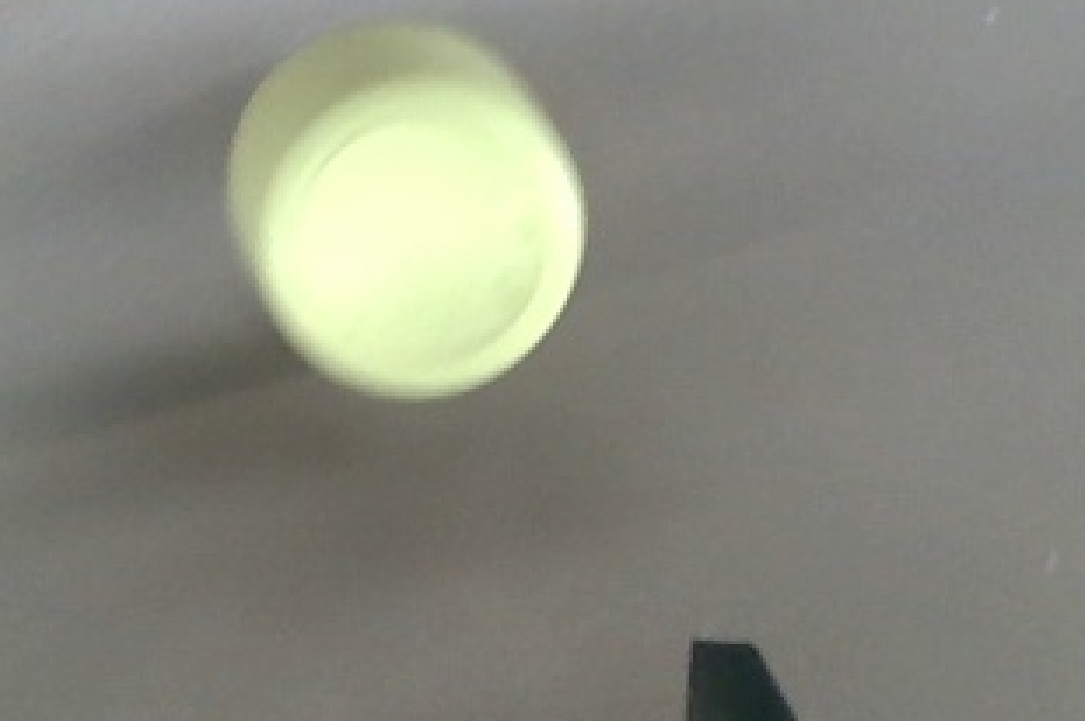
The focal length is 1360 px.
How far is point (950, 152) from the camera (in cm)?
32.7
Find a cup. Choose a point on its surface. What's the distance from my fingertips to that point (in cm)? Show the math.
Where the fingertips would meet: pixel (304, 673), depth ≈ 16.4 cm
Cup: pixel (418, 215), depth ≈ 23.7 cm
Forward = object depth − fingertip depth = 23.7 − 16.4 = 7.3 cm
Right of the fingertips ≈ 1.5 cm
Down from the fingertips ≈ -5.4 cm
Distance = √(forward² + right² + down²) = √(7.3² + 1.5² + (-5.4)²) = 9.2 cm
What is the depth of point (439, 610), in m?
0.332
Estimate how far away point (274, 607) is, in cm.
33.0
